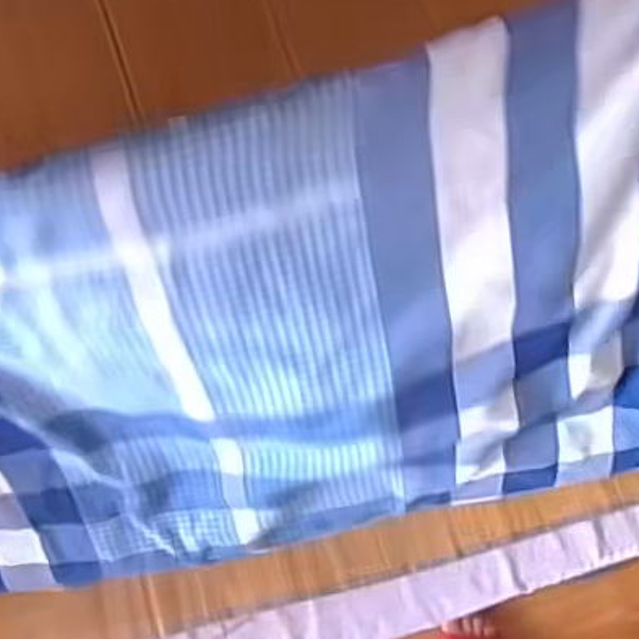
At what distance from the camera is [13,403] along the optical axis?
74.1 cm

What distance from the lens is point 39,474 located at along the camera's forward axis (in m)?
0.808

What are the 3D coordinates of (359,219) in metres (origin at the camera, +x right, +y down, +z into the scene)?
(0.027, -0.067, 0.656)

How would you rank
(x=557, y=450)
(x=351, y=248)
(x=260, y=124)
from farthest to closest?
(x=557, y=450) > (x=351, y=248) > (x=260, y=124)

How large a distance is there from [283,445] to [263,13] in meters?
0.571

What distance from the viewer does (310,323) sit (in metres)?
0.691

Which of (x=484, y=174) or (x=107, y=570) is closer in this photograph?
(x=484, y=174)

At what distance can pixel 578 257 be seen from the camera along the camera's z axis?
697 millimetres

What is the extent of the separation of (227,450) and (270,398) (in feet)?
0.309

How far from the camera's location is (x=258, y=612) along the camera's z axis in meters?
0.923

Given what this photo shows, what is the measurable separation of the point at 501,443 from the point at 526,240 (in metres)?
0.228

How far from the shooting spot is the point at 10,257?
0.618 m

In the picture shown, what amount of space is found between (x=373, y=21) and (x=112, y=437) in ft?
1.959

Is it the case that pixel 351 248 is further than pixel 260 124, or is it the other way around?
pixel 351 248

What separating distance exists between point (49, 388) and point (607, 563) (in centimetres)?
58.3

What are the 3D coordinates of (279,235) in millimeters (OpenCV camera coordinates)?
(-28, -56, 652)

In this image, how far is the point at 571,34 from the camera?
0.617 m

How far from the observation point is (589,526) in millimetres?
931

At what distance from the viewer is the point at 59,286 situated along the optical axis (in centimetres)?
63.6

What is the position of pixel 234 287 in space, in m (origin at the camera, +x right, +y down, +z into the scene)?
(-0.061, -0.020, 0.663)

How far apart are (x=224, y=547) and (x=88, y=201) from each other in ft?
1.362

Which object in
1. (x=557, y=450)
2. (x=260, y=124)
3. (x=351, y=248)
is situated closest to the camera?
(x=260, y=124)

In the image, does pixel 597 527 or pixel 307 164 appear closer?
pixel 307 164
